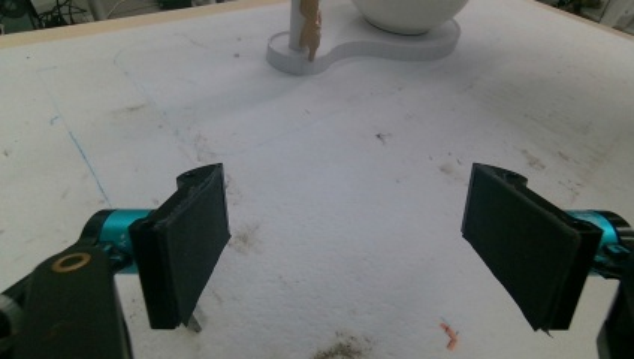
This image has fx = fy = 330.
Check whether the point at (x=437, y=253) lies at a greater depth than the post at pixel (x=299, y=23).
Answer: No.
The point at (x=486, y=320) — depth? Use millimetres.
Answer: 153 millimetres.
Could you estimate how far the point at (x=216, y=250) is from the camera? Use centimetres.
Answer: 9.4 centimetres.
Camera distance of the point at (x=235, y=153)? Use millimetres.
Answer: 211 millimetres.
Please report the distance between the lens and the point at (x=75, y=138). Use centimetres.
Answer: 20.3 centimetres.
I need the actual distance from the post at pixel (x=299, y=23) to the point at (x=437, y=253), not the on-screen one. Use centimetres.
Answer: 20.3 centimetres.
